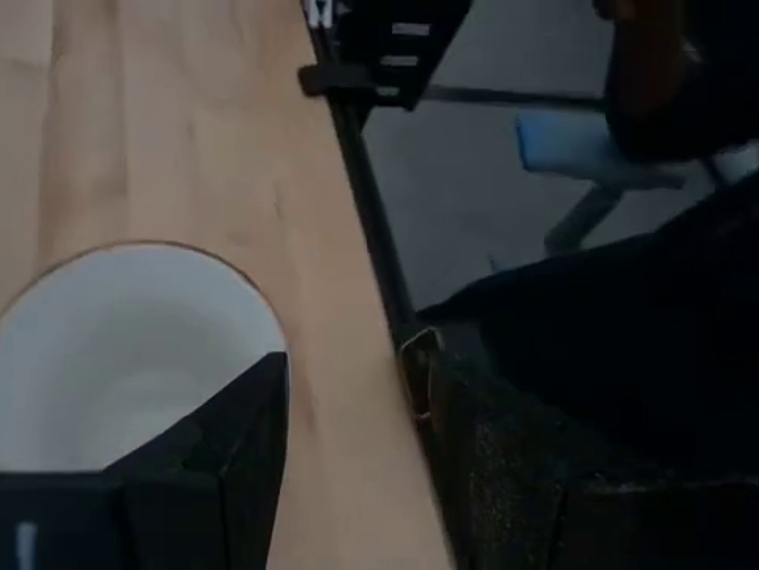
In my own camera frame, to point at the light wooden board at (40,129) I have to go up.
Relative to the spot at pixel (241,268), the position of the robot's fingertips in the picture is lower.
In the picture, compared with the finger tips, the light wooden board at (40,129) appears higher.
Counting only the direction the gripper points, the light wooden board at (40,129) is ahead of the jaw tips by 9 in.
